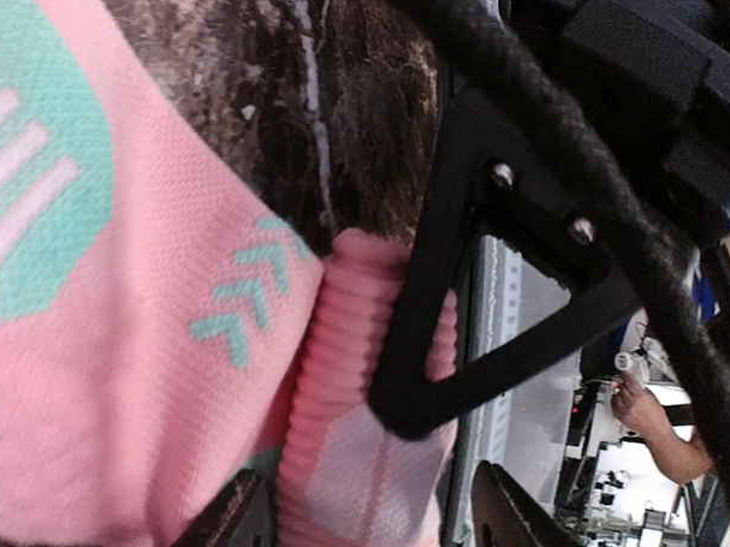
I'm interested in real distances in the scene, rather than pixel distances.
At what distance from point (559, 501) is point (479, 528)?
0.668 m

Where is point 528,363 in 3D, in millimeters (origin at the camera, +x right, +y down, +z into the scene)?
(36, 20, 84)

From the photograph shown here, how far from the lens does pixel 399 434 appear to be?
92mm

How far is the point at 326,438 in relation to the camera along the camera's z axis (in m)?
0.091

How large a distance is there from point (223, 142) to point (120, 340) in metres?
0.051

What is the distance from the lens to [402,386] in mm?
94

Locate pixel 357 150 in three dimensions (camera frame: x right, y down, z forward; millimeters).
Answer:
(-2, -39, 129)

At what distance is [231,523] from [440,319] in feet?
0.213

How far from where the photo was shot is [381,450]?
91mm

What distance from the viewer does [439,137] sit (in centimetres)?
9.2

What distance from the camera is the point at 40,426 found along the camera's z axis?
0.048m

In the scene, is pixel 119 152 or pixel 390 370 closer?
pixel 119 152

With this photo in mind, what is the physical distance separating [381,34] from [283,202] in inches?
3.27

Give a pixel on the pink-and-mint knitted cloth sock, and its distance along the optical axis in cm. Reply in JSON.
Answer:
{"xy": [143, 340], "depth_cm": 6.7}

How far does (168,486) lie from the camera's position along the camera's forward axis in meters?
0.065

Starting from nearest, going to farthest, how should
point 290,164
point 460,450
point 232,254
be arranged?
point 232,254, point 290,164, point 460,450

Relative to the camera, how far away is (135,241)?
6.6 cm

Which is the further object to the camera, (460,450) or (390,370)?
(460,450)
